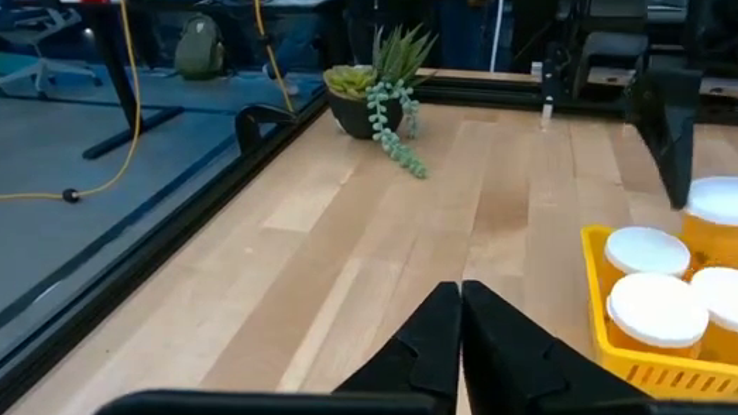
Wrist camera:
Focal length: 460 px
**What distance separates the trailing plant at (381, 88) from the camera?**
21.3 inches.

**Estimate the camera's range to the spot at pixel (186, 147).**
103.9 inches.

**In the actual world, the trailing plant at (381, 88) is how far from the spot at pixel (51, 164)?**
103.7 inches.

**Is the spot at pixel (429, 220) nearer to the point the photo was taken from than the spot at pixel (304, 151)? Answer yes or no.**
Yes.

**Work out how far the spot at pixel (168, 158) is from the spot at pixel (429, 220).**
94.5 inches.

